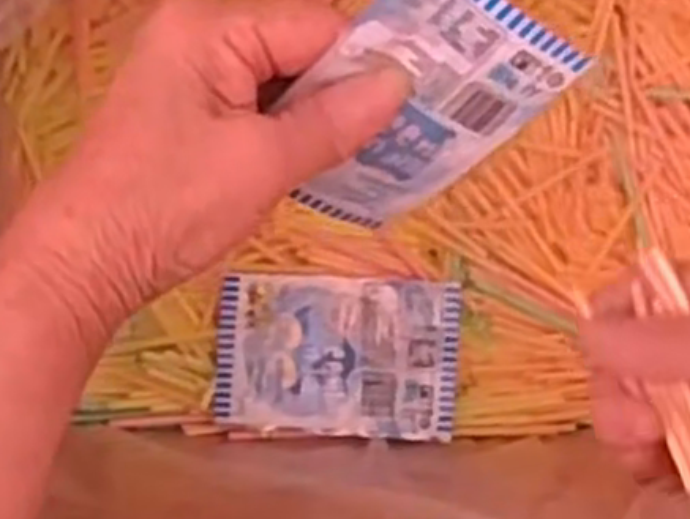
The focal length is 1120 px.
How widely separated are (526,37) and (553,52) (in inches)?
0.48

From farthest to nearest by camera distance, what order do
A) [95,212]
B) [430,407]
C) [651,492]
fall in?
[430,407]
[651,492]
[95,212]

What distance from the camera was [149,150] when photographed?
0.980 ft

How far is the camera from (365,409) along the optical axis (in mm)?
493

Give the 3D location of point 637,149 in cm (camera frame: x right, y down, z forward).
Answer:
(13.6, -5.1, 53.1)

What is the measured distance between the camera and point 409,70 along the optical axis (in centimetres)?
33.9

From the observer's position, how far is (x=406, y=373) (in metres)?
0.495

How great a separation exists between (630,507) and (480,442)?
0.129 meters

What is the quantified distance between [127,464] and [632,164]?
276 millimetres

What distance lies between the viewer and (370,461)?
0.457m

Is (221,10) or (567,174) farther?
(567,174)

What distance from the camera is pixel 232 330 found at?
1.629 feet

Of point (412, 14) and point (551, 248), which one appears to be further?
point (551, 248)

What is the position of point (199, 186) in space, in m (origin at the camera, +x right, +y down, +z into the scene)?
(-0.039, -0.019, 0.303)

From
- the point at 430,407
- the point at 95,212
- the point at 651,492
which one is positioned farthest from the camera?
the point at 430,407

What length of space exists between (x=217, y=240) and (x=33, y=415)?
2.69 inches

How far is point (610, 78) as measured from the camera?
0.538 metres

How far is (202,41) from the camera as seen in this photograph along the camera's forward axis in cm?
31.0

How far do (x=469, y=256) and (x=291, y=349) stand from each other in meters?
0.096

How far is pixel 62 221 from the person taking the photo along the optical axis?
0.976 feet

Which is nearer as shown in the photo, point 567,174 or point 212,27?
point 212,27

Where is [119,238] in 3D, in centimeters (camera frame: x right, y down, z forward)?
(-6.0, -0.5, 30.0)

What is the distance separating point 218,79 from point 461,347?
0.235 m
